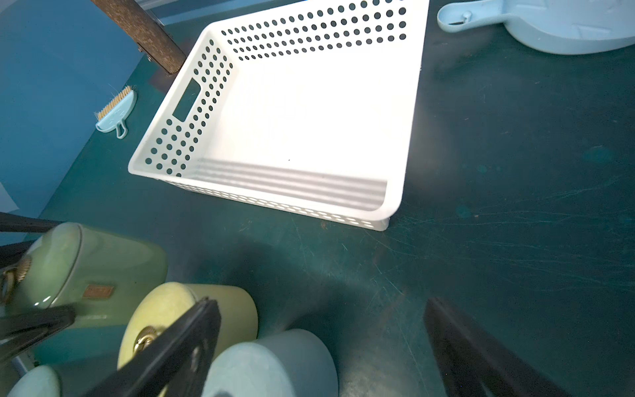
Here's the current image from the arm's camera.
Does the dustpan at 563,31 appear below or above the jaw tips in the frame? above
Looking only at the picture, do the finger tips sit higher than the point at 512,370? yes
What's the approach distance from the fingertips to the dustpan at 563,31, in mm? 218
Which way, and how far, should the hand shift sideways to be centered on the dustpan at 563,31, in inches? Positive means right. 9.9
